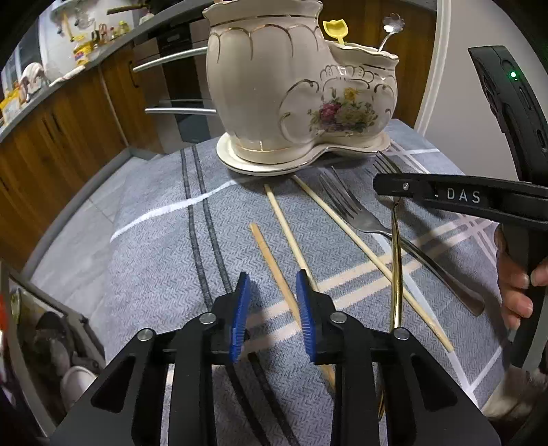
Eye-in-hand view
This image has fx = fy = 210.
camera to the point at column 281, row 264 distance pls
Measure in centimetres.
Roughly 13.7 centimetres from the viewpoint.
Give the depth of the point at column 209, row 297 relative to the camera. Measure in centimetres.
Roughly 12.2 centimetres from the viewpoint.
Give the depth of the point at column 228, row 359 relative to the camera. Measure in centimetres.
The depth is 6.2 centimetres.
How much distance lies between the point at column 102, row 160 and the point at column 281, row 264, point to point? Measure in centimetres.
I'd say 145.8 centimetres.
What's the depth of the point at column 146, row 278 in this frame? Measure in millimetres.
Approximately 129 millimetres.
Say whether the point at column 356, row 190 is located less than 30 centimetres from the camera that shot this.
yes
